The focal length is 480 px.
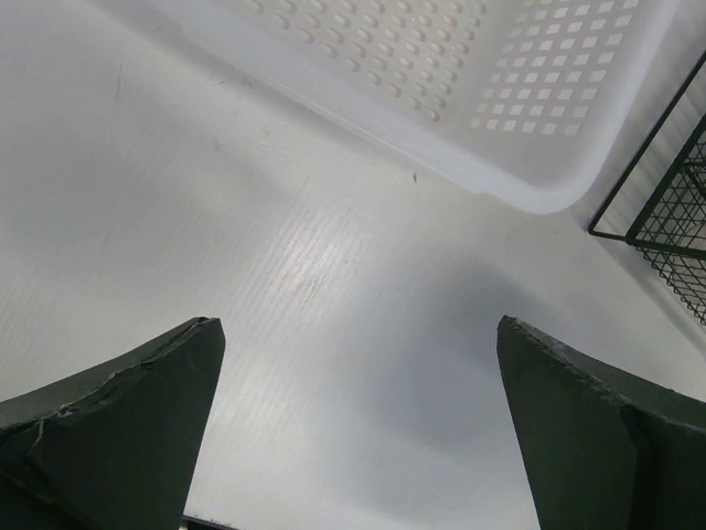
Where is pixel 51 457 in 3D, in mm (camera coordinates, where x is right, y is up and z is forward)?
(-45, -28, 71)

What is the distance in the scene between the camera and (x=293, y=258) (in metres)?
0.308

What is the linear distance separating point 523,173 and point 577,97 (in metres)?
0.053

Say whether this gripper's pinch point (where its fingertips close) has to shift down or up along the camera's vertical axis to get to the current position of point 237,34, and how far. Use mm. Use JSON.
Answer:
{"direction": "up", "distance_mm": 103}

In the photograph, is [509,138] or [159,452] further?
[509,138]

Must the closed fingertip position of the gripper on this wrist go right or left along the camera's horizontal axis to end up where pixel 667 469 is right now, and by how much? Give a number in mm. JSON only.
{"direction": "right", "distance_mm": 42}

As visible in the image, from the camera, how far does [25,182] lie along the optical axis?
250mm

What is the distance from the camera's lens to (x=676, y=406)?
0.077m

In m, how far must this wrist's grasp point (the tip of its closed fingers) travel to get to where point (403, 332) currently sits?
0.203

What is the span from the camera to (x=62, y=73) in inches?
9.68

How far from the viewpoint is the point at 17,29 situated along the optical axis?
236 mm

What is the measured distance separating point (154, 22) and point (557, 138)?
224mm

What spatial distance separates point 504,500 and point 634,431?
40.3cm

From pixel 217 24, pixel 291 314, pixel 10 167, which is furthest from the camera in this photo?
pixel 291 314

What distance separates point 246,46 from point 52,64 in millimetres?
132

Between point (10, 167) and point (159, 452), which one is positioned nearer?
point (159, 452)

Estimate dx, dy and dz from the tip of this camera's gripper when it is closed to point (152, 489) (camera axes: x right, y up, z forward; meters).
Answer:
(-0.045, -0.028, -0.046)

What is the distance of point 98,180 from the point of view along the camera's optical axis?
261 millimetres

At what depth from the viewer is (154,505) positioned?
104 mm

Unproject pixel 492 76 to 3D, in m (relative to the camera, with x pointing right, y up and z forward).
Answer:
(0.091, 0.122, 0.310)

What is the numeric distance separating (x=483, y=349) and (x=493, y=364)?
1.8 centimetres

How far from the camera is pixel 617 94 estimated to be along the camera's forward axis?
9.56 inches

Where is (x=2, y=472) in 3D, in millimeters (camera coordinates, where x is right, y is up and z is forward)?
(-45, -27, 61)

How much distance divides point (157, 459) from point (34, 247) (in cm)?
20.4

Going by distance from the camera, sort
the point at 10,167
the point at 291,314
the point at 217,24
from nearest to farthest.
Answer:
the point at 217,24 → the point at 10,167 → the point at 291,314

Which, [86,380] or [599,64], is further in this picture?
[599,64]

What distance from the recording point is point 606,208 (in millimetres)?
388
